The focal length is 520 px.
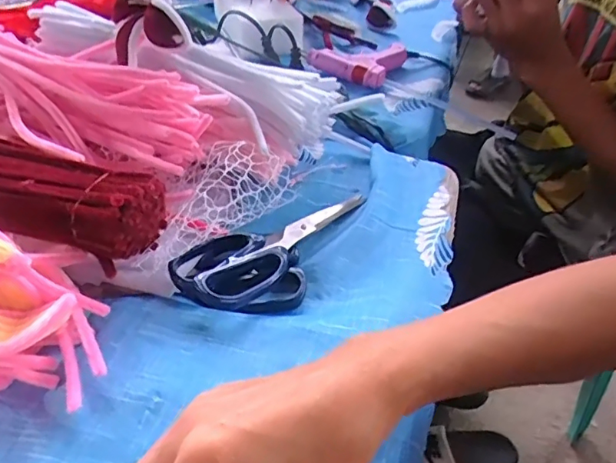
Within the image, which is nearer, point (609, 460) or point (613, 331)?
point (613, 331)

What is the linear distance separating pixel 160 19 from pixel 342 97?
0.22 meters

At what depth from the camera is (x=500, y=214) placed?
78.5cm

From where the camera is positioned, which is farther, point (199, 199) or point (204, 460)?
point (199, 199)

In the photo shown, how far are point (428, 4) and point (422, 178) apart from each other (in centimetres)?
60.1

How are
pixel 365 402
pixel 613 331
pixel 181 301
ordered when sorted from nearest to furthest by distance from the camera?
pixel 365 402
pixel 613 331
pixel 181 301

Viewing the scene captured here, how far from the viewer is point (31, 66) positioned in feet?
1.38

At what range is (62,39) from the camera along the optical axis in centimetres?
48.7

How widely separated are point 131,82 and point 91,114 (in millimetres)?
45

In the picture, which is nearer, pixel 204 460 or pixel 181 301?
pixel 204 460

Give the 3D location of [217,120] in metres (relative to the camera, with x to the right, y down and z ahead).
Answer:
(-0.075, -0.092, 0.430)

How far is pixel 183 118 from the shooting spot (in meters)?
0.40

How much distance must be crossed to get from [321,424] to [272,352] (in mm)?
108

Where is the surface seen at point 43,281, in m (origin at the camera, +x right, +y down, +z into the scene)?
(-0.153, 0.029, 0.298)

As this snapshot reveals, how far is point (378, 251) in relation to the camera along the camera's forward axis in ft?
1.26

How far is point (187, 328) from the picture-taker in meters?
0.32

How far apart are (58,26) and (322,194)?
0.30 m

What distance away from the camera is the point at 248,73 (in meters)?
0.43

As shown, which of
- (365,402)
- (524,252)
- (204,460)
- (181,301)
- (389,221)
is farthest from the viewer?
(524,252)

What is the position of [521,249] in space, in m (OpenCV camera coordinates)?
(0.318, 0.027, 0.770)

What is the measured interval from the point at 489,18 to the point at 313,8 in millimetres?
350

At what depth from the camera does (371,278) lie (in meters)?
0.36

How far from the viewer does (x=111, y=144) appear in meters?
0.41
